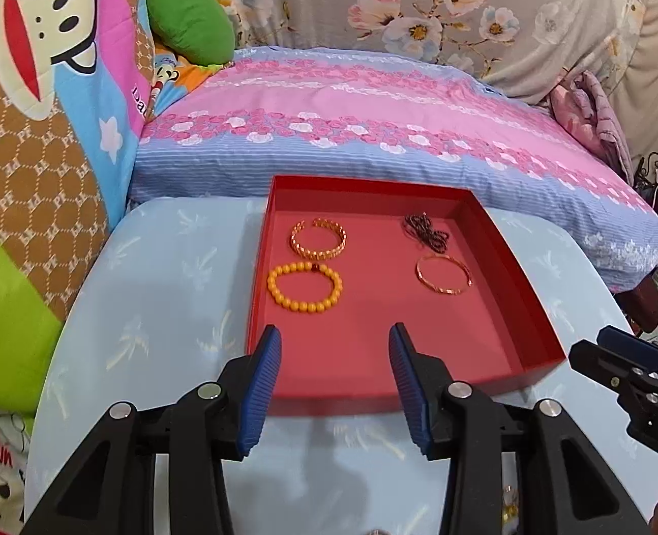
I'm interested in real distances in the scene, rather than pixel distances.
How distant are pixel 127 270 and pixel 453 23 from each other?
47.52 inches

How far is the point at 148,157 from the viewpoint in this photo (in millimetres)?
371

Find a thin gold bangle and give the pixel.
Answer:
[444, 273]

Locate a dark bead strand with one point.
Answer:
[425, 230]

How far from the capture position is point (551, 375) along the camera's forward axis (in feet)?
0.764

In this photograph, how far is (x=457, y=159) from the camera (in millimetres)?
438

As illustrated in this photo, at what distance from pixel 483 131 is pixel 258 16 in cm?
83.1

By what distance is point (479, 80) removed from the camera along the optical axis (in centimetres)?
97.1

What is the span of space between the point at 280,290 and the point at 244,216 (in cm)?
12.0

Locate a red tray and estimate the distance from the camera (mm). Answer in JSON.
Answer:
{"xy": [506, 256], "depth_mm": 282}

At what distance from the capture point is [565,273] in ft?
1.089

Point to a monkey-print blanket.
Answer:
[18,71]

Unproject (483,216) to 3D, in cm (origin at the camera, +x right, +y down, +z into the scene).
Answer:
(17.7, -5.6, 32.4)

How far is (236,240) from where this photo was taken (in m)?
0.323

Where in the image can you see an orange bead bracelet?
(304, 285)

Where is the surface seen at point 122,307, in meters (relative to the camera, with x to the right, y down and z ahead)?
(-0.193, 0.040, 0.246)

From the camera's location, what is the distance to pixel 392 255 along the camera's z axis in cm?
32.8

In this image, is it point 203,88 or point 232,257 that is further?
point 203,88

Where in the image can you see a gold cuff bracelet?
(318, 238)

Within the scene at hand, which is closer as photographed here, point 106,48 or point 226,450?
point 226,450

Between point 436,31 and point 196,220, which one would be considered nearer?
point 196,220

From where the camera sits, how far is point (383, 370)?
0.777 feet

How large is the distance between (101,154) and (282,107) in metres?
0.335
